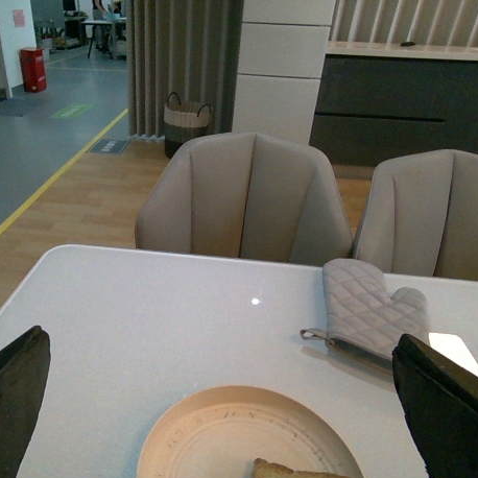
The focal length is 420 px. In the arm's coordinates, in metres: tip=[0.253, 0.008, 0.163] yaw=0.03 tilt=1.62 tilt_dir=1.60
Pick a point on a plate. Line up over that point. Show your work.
Plate: pixel (213, 444)
Where the gripper would land: below the picture
Gap right in the picture ≈ 0.038 m
Gap up in the picture ≈ 0.234 m
Picture right, in the arm's axes = (cos(yaw), sin(yaw)) = (cos(0.03), sin(0.03)) = (1.000, 0.030)
Picture up, in the arm's axes = (-sin(yaw), cos(yaw)) = (-0.030, 1.000)
Move = gap right × picture right + gap up × picture up = 0.038 × (1.000, 0.030) + 0.234 × (-0.030, 1.000) = (0.031, 0.235) m
Goal = tip + move = (0.253, 0.008) + (0.031, 0.235) = (0.284, 0.243) m
Length of the move = √(0.031² + 0.235²) = 0.237 m
Lined up to begin with (within 0.02 m)? 0.237 ≥ 0.02, so no
